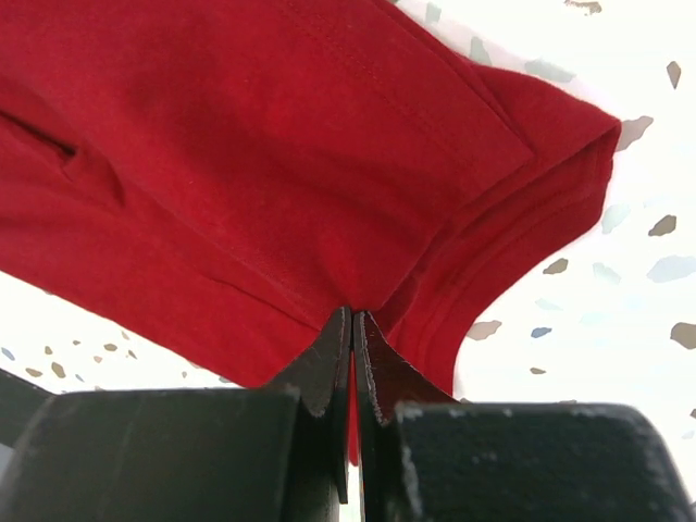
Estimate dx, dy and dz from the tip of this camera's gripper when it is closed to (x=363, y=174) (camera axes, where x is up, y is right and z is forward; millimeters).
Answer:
(61, 5, 47)

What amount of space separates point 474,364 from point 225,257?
0.525ft

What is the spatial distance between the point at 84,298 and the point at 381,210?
222mm

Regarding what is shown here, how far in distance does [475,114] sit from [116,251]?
0.738 ft

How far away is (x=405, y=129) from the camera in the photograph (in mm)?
187

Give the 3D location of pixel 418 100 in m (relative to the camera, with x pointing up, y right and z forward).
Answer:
(0.071, 0.026, 0.182)

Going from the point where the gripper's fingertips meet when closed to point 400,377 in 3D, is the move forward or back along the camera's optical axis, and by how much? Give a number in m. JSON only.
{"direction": "back", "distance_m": 0.063}

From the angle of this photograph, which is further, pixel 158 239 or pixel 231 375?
pixel 231 375

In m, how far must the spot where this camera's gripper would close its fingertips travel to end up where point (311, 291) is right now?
0.053

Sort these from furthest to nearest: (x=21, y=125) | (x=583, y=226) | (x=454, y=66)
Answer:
(x=21, y=125) → (x=583, y=226) → (x=454, y=66)

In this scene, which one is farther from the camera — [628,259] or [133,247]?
[133,247]

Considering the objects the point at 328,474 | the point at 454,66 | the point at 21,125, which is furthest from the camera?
the point at 21,125

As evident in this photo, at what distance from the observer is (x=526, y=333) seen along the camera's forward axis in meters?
0.239

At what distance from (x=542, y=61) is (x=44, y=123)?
26.2cm

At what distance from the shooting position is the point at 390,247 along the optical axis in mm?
201

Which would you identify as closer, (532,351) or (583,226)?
(583,226)

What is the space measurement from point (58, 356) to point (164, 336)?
0.134m

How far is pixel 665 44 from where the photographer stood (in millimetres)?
164

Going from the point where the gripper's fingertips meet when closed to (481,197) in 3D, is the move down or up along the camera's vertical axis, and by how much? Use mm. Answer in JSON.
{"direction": "up", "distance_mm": 50}

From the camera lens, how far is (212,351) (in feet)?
0.945

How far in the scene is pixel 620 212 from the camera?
0.197 metres

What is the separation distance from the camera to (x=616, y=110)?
0.178 m

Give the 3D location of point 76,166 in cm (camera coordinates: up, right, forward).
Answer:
(5.6, -15.5, 23.5)

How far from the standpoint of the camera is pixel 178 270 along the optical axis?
0.866 ft

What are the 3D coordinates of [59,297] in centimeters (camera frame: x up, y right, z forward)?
(-2.2, -22.2, 31.6)

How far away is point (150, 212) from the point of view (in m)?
0.243

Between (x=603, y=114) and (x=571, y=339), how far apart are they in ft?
0.397
